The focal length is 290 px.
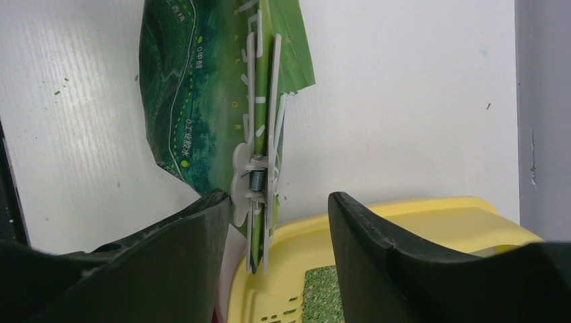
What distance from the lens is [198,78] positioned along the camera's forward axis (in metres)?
0.185

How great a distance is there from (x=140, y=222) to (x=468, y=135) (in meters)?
0.482

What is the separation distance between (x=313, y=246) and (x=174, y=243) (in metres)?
0.203

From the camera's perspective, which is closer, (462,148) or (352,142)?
(352,142)

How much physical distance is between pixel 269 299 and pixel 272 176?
15.4 centimetres

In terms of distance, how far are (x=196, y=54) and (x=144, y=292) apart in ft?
0.537

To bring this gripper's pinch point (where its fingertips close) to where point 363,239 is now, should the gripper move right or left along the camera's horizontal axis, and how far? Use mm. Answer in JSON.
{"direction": "right", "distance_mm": 27}

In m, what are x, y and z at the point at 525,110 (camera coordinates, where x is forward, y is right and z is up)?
(0.502, 0.423, 0.088)

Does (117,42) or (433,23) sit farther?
(433,23)

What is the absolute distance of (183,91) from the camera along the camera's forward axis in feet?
0.633

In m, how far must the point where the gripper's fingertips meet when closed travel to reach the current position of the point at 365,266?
0.070

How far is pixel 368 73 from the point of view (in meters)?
0.383

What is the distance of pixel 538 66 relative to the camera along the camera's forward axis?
1.602ft

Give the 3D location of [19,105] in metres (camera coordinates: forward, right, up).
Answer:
(0.258, -0.237, 0.049)

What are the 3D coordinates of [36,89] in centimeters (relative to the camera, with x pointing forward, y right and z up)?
(26.1, -22.5, 6.5)

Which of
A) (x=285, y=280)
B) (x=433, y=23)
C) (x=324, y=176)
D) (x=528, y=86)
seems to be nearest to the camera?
(x=285, y=280)

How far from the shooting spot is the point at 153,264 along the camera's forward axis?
63mm

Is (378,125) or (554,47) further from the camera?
(554,47)

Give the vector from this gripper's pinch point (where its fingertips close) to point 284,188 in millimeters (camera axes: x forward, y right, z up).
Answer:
(205, 4, -17)

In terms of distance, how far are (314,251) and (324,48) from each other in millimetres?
241

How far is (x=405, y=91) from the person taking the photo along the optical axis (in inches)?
16.00

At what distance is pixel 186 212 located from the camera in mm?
107

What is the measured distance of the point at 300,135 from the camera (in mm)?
356

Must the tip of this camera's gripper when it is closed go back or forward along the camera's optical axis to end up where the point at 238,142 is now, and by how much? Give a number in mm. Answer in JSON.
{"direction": "forward", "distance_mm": 35}

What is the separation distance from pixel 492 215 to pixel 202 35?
351 mm

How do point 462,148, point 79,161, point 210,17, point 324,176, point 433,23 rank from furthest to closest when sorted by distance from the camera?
point 462,148
point 433,23
point 324,176
point 79,161
point 210,17

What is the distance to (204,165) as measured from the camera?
0.645ft
